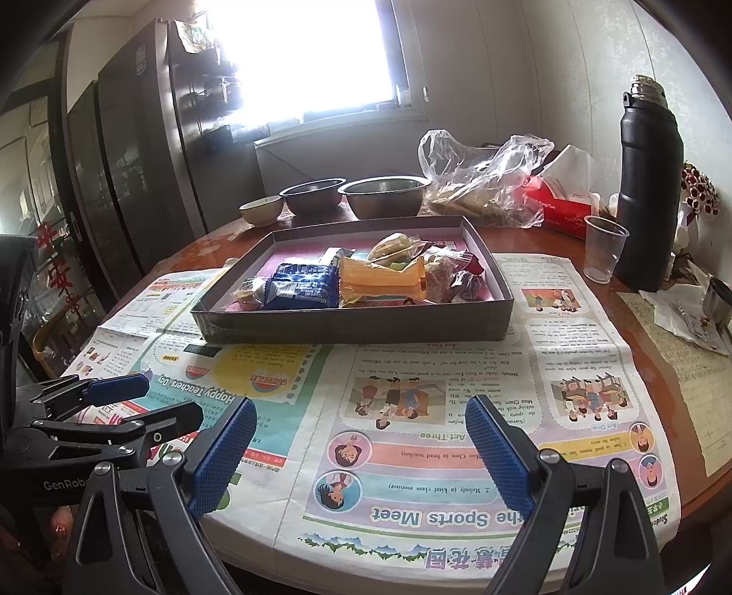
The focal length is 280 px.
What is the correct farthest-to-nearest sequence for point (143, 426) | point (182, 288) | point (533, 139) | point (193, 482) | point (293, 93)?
point (293, 93) > point (182, 288) > point (533, 139) > point (143, 426) > point (193, 482)

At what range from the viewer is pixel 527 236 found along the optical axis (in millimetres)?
396

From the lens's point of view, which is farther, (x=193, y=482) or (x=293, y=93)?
(x=293, y=93)

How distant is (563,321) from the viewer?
225 mm

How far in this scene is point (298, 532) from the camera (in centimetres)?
12.0

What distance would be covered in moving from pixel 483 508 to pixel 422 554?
0.136 ft

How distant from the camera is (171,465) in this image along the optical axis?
0.06 metres

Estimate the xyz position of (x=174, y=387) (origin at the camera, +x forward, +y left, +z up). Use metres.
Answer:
(0.222, 0.182, -0.065)

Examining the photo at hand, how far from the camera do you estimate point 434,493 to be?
0.435 feet

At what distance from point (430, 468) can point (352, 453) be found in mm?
49

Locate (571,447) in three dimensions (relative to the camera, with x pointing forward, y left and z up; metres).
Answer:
(0.131, -0.134, -0.082)

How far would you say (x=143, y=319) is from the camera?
348mm

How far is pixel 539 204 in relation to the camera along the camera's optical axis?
372 millimetres

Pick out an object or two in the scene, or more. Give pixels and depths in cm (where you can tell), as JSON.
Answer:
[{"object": "orange packet", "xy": [381, 280], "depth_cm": 22.5}, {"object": "red tissue box", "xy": [558, 205], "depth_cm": 37.8}, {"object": "black flask", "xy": [650, 182]}, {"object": "blue packet", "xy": [304, 285], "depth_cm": 24.6}, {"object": "shallow grey box", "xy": [352, 327], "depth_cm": 23.0}, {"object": "clear cup", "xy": [605, 249]}]

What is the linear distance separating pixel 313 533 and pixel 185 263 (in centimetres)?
59.5

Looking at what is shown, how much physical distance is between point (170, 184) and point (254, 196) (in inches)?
21.85

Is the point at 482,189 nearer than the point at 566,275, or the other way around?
the point at 566,275

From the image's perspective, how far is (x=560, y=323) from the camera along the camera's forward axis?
0.22 meters
